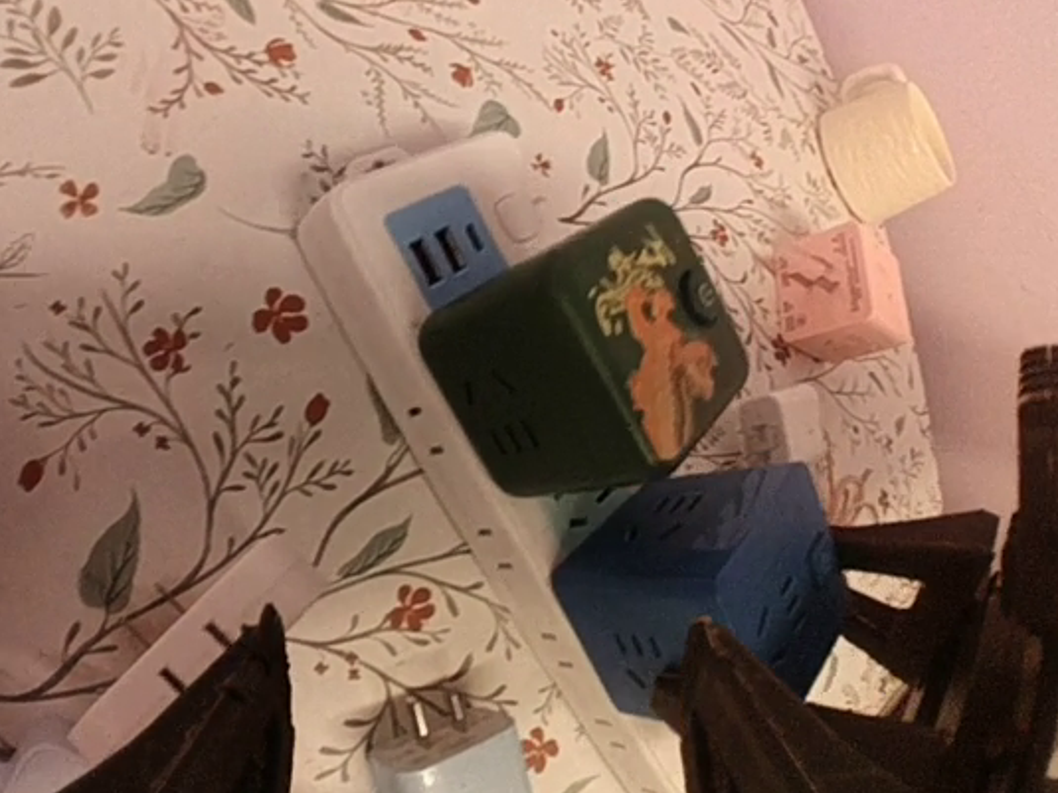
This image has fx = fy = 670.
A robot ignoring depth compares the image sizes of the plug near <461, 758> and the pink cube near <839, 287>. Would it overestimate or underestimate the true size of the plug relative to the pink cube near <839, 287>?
overestimate

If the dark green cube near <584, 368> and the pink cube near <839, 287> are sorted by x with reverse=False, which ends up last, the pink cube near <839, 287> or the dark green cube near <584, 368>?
the pink cube

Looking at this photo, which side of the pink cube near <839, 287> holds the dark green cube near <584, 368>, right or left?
left

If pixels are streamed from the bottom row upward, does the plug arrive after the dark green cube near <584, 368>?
no

